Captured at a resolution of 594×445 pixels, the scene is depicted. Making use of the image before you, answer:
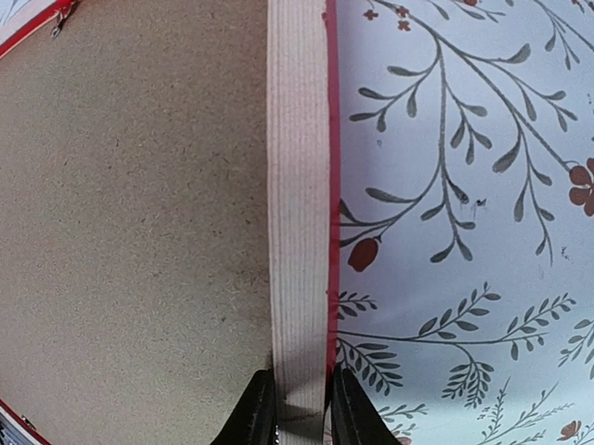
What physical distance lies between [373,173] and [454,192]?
0.97 inches

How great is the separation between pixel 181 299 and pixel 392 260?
71 mm

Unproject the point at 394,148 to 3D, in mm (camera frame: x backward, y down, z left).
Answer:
(-87, -21, -28)

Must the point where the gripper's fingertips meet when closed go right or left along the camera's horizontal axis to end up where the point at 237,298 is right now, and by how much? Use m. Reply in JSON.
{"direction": "left", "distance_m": 0.021}

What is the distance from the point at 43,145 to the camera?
4.13 inches

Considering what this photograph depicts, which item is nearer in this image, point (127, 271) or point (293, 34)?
point (293, 34)

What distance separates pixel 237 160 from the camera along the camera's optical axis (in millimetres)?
93

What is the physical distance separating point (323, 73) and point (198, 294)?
7.9 cm

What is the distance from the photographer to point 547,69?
70 mm

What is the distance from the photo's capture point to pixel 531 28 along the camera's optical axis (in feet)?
0.226

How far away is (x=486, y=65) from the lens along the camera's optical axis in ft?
0.248

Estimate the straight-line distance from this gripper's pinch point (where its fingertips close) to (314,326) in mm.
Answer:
25

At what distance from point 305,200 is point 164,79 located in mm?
65

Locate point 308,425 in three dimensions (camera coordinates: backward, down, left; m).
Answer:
(-0.090, 0.068, -0.003)

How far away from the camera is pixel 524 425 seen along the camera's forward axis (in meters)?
0.085

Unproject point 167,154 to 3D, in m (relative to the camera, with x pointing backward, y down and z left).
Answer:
(-0.096, -0.022, 0.043)

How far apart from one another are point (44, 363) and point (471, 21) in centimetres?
24.6

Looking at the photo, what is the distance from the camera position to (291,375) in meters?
0.087

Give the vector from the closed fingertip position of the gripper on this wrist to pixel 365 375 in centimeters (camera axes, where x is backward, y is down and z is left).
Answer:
(-0.5, 0.1, -2.1)

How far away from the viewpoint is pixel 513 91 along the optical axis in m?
0.075

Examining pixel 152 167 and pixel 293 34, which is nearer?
pixel 293 34

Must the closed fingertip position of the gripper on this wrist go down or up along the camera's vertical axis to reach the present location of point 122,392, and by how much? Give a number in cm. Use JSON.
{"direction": "down", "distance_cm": 2.8}

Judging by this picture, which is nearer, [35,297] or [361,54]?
[361,54]

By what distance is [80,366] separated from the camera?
4.79 inches

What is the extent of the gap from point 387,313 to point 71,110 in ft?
0.466
